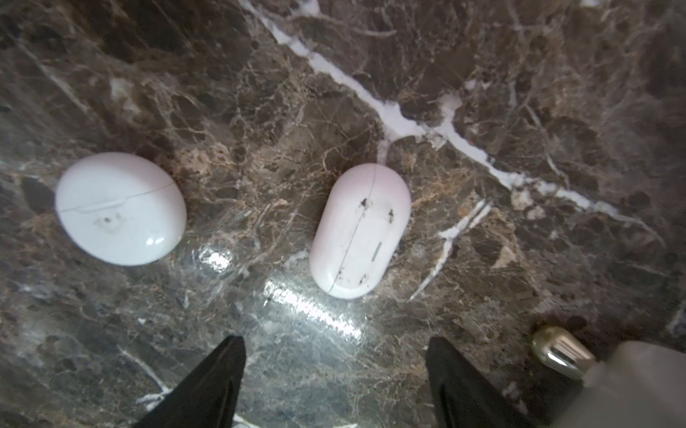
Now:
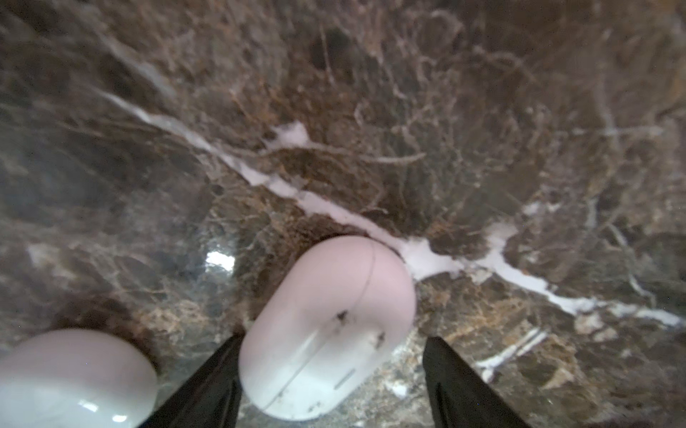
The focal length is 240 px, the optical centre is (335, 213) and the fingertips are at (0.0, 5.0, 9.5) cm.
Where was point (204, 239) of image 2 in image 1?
[240, 87]
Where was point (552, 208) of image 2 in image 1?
[484, 86]
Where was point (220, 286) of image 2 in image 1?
[246, 132]
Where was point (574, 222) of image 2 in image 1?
[501, 100]
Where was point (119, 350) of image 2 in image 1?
[165, 177]
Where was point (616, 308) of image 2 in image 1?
[540, 186]
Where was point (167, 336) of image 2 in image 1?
[199, 178]
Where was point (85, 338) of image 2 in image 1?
[140, 161]
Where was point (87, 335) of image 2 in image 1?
[142, 160]
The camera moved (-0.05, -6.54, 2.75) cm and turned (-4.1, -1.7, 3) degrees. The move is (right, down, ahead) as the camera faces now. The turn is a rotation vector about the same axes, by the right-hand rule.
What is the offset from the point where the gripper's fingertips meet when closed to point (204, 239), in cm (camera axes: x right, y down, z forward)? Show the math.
In image 1: (240, 87)
Lens distortion: small
Without the rotation = (240, 87) rotated by (4.1, 1.7, -3) degrees = (237, 71)
Parallax in y = 71 − 239 = -168 px
Pixels from centre = 71 − 213 = -142 px
Depth = (focal length × move down − pixels from centre × move ahead) / parallax = (240 × (-6.54) − (-142) × 2.75) / (-168) = (-1569.6 − (-390.5)) / (-168) = -1179.1 / (-168) = 7.0 cm
Right of the camera = (x − centre x) × depth / focal length = (204 − 335) × 7.0 / 240 = -3.8 cm
Down from the camera = (y − centre y) × depth / focal length = (239 − 213) × 7.0 / 240 = 0.8 cm
Offset = (right, down, depth) − fingertips = (-3.8, 0.8, 7.0) − (0.0, 5.0, 9.5) = (-3.8, -4.2, -2.5) cm
Between the fingers? no
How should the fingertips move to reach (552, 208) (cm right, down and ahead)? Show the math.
In image 1: (484, 86)
Lens distortion: small
Without the rotation = (484, 86) rotated by (4.1, 1.7, -3) degrees = (493, 52)
Parallax in y = 52 − 208 = -156 px
Pixels from centre = 52 − 213 = -161 px
Depth = (focal length × move down − pixels from centre × move ahead) / parallax = (240 × (-6.54) − (-161) × 2.75) / (-156) = (-1569.6 − (-442.75)) / (-156) = -1126.85 / (-156) = 7.2 cm
Right of the camera = (x − centre x) × depth / focal length = (552 − 335) × 7.2 / 240 = 6.5 cm
Down from the camera = (y − centre y) × depth / focal length = (208 − 213) × 7.2 / 240 = -0.1 cm
Offset = (right, down, depth) − fingertips = (6.5, -0.1, 7.2) − (0.0, 5.0, 9.5) = (6.5, -5.1, -2.3) cm
Between the fingers? no
